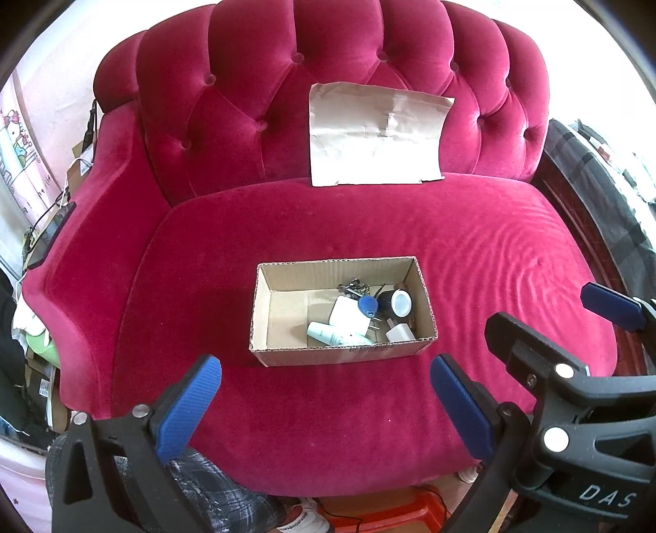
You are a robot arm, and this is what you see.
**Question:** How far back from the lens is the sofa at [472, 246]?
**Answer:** Its depth is about 16.4 in.

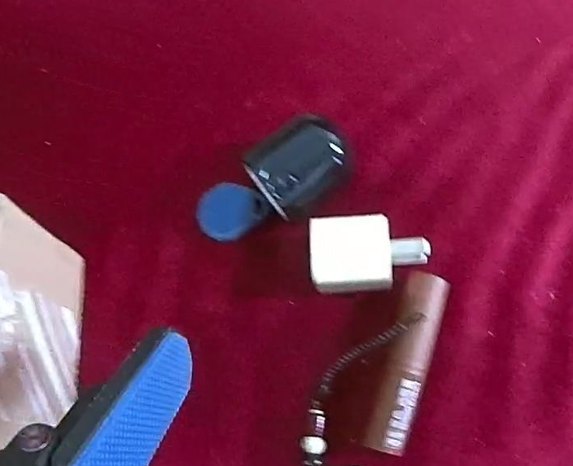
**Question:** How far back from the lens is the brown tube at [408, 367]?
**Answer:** Its depth is about 7.2 in.

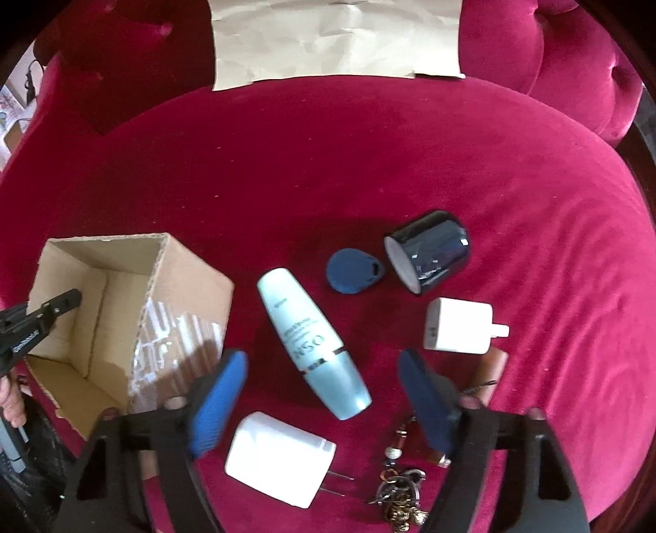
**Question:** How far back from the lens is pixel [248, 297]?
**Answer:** Its depth is about 6.0 in.

